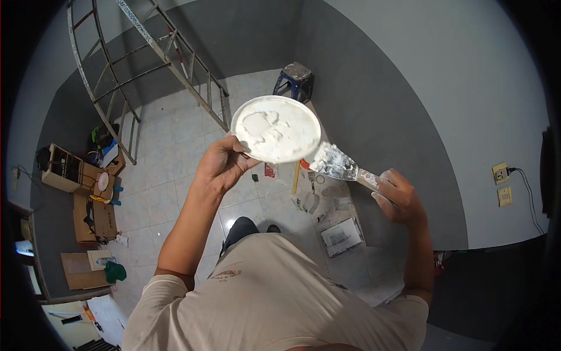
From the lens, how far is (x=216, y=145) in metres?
0.294

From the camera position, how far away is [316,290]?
0.802 feet

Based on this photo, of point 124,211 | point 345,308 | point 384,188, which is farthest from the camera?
point 124,211

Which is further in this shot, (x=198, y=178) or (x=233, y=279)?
(x=198, y=178)

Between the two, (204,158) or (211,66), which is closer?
(204,158)

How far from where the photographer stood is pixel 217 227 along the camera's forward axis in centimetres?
149.9

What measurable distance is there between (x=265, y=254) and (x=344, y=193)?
4.792ft

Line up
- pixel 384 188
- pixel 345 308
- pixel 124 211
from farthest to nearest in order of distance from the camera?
pixel 124 211 → pixel 384 188 → pixel 345 308

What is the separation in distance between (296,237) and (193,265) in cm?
121.5

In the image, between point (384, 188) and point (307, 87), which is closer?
point (384, 188)

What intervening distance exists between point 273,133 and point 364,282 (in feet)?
5.830

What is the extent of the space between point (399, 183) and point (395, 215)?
6.4cm

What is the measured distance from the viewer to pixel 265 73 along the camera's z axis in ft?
6.304

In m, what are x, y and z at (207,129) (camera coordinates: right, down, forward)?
(-0.778, -0.460, 1.756)

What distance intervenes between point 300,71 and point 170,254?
5.597ft

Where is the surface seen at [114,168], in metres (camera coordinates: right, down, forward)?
(-1.868, -0.050, 1.356)

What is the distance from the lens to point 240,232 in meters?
0.803

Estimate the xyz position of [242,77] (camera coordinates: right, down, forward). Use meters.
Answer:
(-0.461, -1.153, 1.931)

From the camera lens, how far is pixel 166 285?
8.25 inches

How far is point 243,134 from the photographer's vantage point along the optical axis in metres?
0.345

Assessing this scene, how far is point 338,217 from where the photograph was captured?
157.8 cm

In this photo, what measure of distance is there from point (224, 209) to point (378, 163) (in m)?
1.308

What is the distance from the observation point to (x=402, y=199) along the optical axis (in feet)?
0.882
